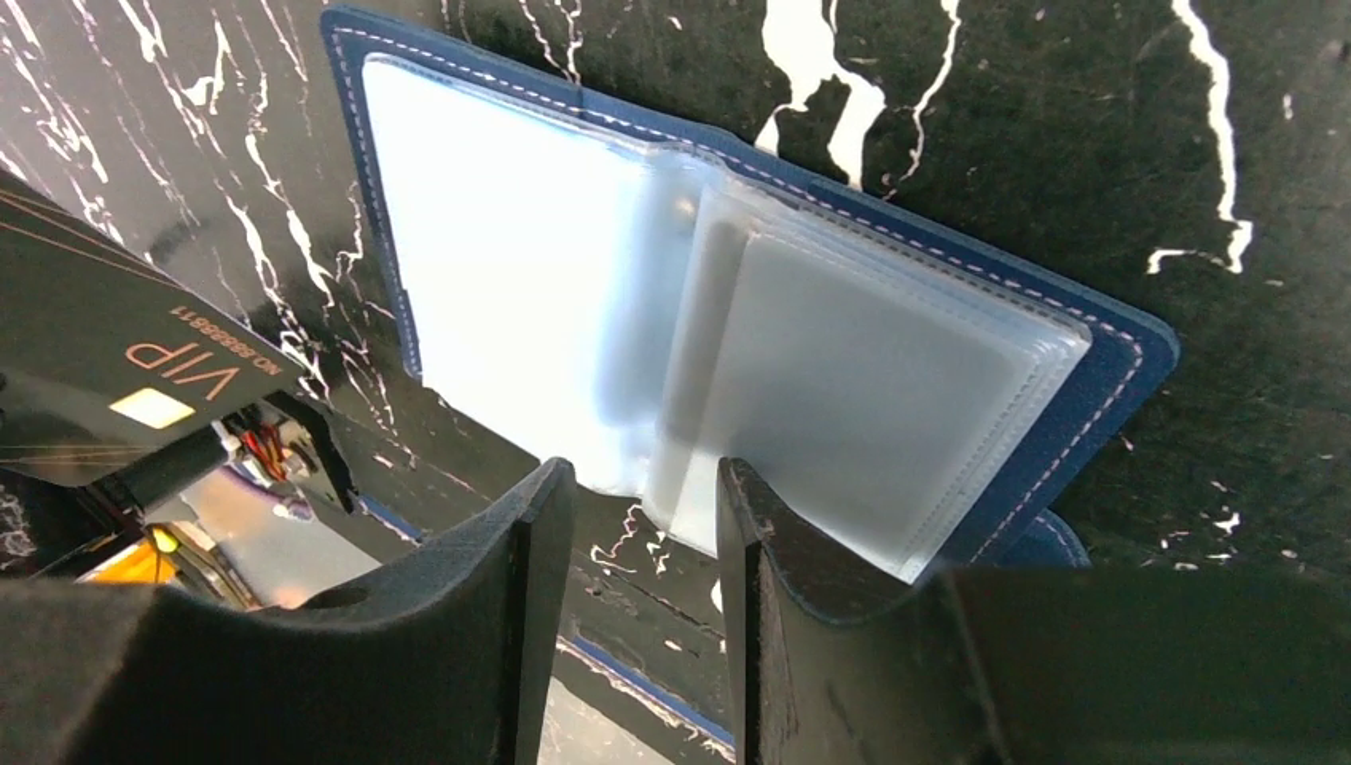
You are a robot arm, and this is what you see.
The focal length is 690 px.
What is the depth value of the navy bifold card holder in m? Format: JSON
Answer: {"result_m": 0.13}
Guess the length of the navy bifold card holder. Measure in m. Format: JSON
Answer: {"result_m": 0.16}
